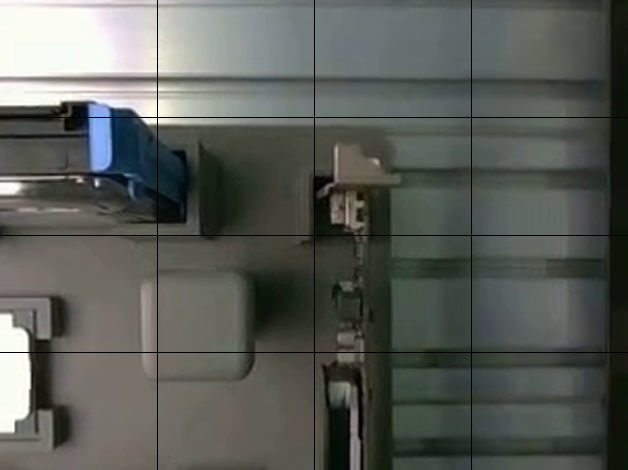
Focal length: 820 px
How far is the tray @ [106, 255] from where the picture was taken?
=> Roughly 13.8 inches.
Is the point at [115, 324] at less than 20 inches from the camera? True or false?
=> true
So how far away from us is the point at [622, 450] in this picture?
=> About 13.5 inches.
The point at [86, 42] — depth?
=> Estimated at 14.3 inches.
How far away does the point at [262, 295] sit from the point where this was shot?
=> Approximately 13.9 inches.
